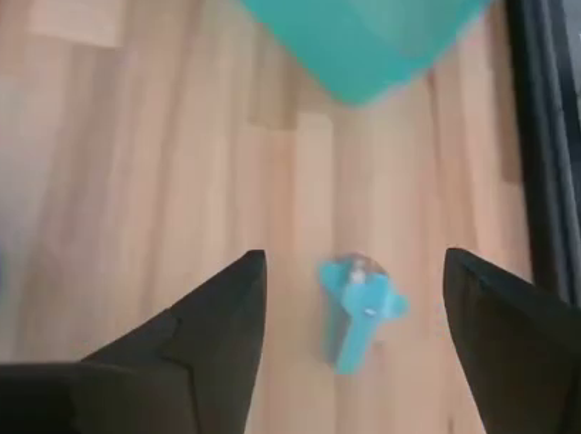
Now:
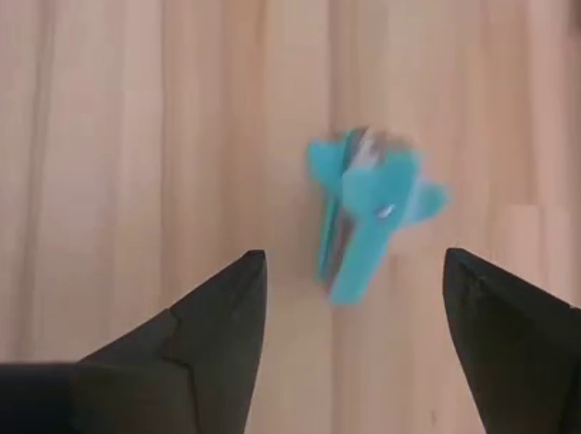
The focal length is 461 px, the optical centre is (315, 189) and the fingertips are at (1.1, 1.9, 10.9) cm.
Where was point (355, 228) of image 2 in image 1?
[351, 321]
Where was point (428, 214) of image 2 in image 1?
[398, 316]
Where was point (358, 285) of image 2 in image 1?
[355, 360]
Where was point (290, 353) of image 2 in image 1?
[306, 409]
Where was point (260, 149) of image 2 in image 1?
[288, 267]
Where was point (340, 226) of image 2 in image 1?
[340, 320]
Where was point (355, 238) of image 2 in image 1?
[351, 329]
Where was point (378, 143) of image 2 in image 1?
[366, 265]
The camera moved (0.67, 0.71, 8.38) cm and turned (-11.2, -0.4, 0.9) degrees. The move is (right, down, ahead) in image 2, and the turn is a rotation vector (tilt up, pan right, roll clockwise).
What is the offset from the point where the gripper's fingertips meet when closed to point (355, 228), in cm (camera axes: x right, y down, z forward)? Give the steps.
Match in image 1: (351, 321)
Lens distortion: small
Without the rotation = (351, 321) rotated by (11.2, 0.4, -0.9) degrees = (354, 227)
Shift in x = 354 − 355 = -1 px, too small to triangulate
Depth by eye ≈ 13.1 cm
Right of the camera = (x − centre x) × depth / focal length = (355 − 315) × 13.1 / 461 = 1.1 cm
Down from the camera = (y − centre y) × depth / focal length = (228 − 189) × 13.1 / 461 = 1.1 cm
Offset = (right, down, depth) − fingertips = (1.1, 1.1, 13.1) − (1.1, 1.9, 10.9) = (0.0, -0.8, 2.2) cm
Would closing now pinch that exact spot? no
